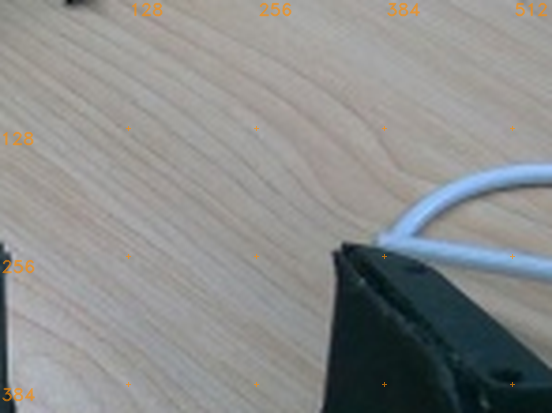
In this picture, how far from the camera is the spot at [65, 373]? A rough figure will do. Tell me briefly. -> Maybe 0.17 m.
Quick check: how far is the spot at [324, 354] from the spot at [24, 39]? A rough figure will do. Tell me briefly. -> 0.14 m
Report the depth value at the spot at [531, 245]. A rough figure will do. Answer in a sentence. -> The depth is 0.23 m.
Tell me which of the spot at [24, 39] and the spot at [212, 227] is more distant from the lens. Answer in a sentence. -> My answer is the spot at [24, 39].
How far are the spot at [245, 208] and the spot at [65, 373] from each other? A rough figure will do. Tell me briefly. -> Roughly 0.07 m in a straight line.
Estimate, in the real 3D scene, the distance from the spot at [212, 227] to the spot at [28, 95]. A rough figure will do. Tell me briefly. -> About 0.07 m.
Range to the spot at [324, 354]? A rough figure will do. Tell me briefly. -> Around 0.19 m.
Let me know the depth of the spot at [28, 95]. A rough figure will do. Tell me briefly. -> Maybe 0.23 m.
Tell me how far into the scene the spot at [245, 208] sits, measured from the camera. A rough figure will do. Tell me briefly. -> 0.22 m.
